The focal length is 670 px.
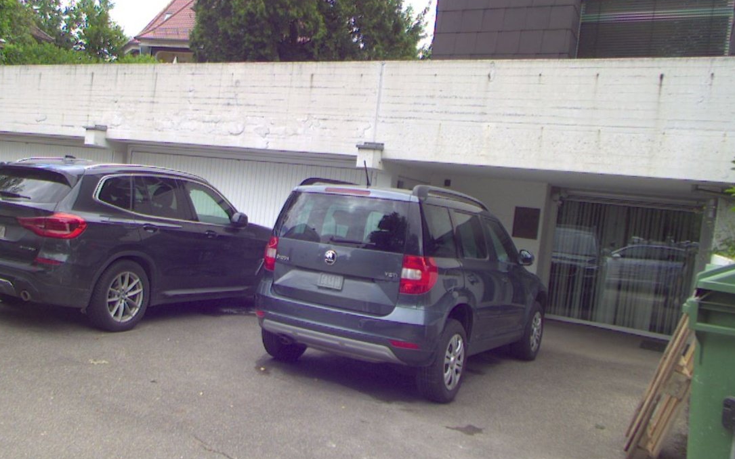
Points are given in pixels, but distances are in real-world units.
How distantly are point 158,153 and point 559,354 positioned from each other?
7.53 meters

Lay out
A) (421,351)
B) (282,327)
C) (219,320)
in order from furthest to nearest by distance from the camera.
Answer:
(219,320)
(282,327)
(421,351)

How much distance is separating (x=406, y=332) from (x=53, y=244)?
10.7 feet

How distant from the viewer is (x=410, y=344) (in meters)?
5.12

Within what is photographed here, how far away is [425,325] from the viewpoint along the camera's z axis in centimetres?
512

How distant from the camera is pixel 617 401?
20.7ft

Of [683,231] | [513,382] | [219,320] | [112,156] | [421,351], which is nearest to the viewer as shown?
[421,351]

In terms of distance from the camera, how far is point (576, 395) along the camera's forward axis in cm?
640

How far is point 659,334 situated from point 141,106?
899 centimetres

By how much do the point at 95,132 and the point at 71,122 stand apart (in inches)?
38.1

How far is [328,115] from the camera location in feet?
32.0

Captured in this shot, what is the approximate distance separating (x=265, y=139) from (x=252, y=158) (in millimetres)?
875

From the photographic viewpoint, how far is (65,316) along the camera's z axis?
22.5 ft

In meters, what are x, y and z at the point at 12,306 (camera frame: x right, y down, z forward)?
(-3.93, 0.82, 6.97)

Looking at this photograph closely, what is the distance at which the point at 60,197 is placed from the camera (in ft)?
19.1

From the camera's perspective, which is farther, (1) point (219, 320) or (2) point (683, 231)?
(2) point (683, 231)

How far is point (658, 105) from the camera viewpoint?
320 inches

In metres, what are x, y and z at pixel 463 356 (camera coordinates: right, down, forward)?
(0.78, 1.02, 5.74)

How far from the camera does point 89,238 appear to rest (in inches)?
232

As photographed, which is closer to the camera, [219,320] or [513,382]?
[513,382]

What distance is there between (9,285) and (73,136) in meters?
6.84

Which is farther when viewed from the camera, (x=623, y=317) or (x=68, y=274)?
(x=623, y=317)

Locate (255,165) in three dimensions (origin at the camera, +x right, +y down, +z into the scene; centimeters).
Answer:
(-188, -103, 1100)
